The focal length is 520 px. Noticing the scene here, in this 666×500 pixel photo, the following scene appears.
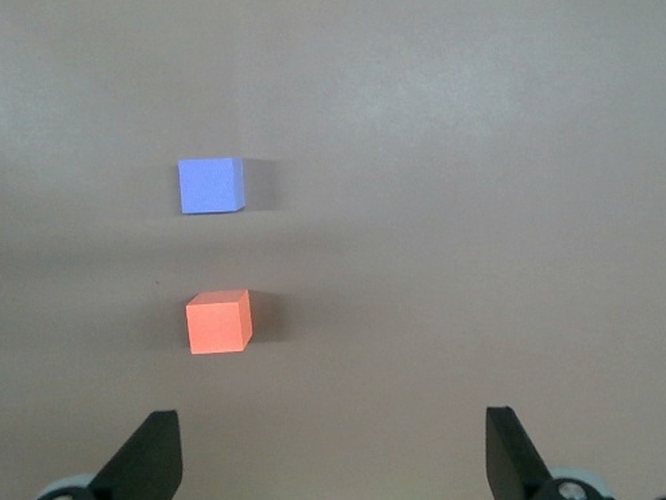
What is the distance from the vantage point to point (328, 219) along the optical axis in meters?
0.652

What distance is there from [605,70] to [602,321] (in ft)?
1.047

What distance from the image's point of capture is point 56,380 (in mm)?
710

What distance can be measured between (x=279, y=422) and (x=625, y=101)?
23.86 inches

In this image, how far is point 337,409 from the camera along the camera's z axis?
0.701 m

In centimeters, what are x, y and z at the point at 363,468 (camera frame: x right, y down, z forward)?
(4.3, 29.7, 71.4)

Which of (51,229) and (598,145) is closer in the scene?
(598,145)

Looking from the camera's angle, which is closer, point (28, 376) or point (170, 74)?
point (170, 74)

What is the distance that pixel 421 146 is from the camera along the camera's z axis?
24.80 inches

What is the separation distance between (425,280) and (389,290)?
1.88 inches

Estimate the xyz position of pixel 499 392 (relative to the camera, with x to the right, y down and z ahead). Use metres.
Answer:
(0.222, 0.190, 0.685)

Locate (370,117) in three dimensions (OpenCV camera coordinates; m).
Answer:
(0.046, -0.162, 0.626)

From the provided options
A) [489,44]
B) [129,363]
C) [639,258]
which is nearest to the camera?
[489,44]

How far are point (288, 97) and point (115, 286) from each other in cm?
32.6

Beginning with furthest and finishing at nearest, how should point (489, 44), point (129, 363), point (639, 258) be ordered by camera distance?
1. point (129, 363)
2. point (639, 258)
3. point (489, 44)

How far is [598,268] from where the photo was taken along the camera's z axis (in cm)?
64.8

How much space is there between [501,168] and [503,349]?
23.7 centimetres

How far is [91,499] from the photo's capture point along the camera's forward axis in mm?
112

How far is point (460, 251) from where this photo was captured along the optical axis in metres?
0.652

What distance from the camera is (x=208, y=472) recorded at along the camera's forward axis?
0.726m

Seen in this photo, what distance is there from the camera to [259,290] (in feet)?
2.212

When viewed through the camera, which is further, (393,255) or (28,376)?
(28,376)

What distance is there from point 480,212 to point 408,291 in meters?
0.136
